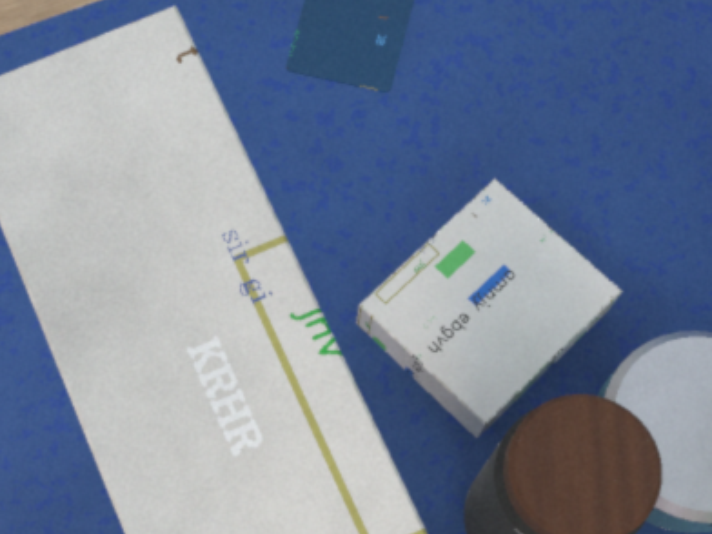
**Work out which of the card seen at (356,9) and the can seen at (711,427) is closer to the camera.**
the can

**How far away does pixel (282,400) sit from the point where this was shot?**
approximately 27.2 centimeters

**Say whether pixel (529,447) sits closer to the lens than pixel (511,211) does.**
yes

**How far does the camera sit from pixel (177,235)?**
approximately 28.5 centimeters

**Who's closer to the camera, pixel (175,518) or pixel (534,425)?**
pixel (175,518)

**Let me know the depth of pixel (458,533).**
approximately 56.9 centimeters

